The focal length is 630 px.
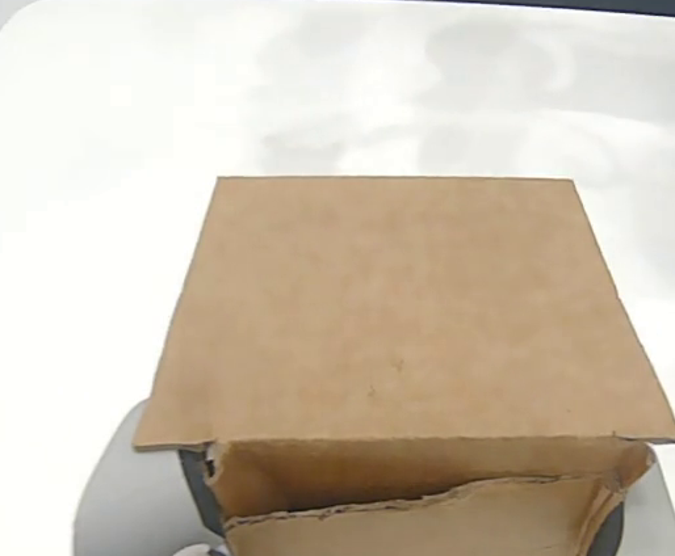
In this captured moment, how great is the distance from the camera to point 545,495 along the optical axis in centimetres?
9.6

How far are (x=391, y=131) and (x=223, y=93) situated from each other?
0.400 ft

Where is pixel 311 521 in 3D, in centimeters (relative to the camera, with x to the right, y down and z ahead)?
(-0.5, 3.8, 9.5)

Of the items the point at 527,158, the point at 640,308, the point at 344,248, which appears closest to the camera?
the point at 344,248

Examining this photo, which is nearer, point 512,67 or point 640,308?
point 640,308

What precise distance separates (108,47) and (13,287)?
241 mm

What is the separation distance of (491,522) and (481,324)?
0.112 ft

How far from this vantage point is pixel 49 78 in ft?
1.650

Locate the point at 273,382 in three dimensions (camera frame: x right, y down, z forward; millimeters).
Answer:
(-10, 16, 100)

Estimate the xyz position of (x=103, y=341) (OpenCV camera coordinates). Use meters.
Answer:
(-0.116, 0.031, 0.324)

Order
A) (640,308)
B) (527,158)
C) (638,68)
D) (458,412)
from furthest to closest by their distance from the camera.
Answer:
(638,68)
(527,158)
(640,308)
(458,412)

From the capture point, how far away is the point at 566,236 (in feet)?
0.417

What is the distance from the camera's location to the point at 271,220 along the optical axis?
134 millimetres

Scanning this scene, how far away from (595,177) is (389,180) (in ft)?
0.972

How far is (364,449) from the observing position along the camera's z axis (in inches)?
3.62

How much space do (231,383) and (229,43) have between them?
0.464m

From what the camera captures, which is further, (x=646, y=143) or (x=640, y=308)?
(x=646, y=143)

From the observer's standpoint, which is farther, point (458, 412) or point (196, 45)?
point (196, 45)

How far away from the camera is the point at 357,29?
53.0 centimetres

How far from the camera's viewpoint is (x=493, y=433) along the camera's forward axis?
0.297 ft

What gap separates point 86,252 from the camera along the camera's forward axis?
1.219 ft

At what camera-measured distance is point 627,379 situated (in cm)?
9.8

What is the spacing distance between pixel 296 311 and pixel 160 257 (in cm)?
26.7
